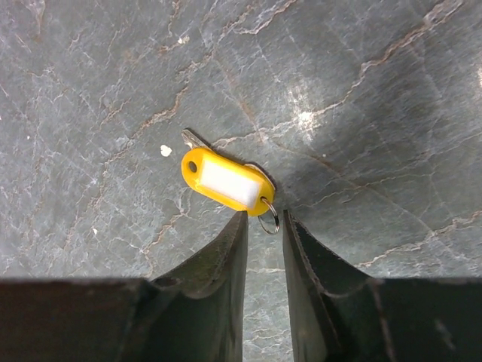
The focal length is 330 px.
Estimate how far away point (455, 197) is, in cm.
11.9
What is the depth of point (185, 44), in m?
0.139
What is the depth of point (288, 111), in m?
0.132
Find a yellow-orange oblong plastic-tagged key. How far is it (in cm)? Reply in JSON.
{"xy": [225, 180], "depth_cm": 15.1}
